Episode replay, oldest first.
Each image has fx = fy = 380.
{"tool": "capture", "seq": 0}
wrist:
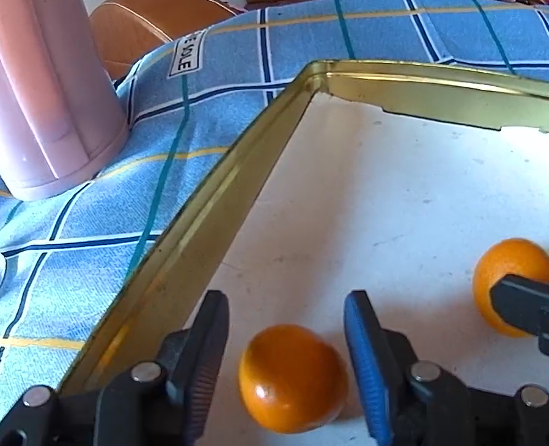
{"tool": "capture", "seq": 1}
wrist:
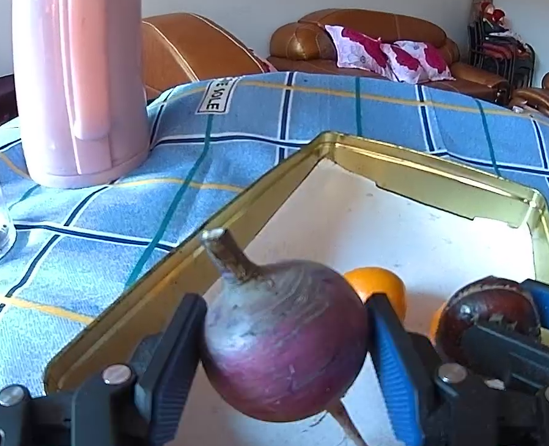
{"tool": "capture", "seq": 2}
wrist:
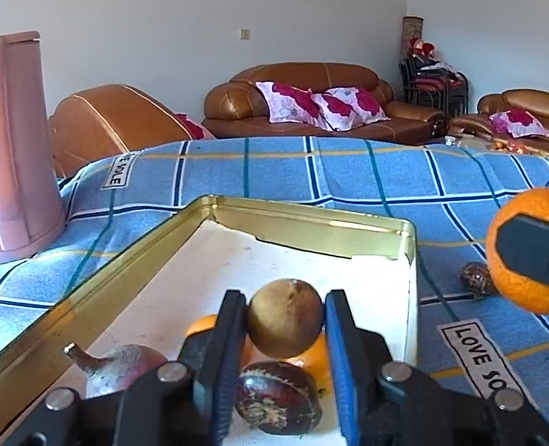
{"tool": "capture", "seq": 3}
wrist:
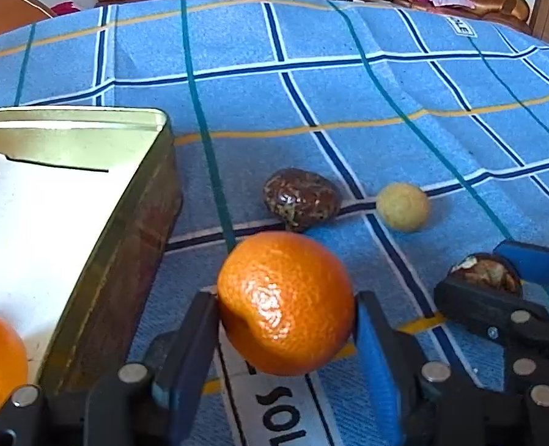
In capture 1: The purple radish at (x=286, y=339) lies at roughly 8.8 centimeters from the camera.
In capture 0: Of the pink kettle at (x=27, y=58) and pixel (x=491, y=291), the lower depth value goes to pixel (x=491, y=291).
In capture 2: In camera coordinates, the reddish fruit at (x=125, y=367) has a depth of 15.2 centimeters.
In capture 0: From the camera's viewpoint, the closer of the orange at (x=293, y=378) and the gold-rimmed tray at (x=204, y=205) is the orange.
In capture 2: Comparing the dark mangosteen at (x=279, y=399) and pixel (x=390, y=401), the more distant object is the dark mangosteen at (x=279, y=399).
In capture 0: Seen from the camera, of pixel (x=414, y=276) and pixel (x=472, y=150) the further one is pixel (x=472, y=150).
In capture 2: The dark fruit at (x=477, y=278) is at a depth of 26.4 centimeters.
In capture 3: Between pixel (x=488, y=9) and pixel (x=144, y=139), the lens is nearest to pixel (x=144, y=139).
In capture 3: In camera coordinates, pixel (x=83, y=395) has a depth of 7.4 centimeters.
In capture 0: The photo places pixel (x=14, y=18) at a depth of 15.1 centimeters.
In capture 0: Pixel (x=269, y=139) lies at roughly 21.4 centimeters from the camera.
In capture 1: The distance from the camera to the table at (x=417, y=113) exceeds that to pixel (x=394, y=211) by 9.9 centimeters.
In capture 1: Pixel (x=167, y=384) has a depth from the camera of 7.8 centimeters.
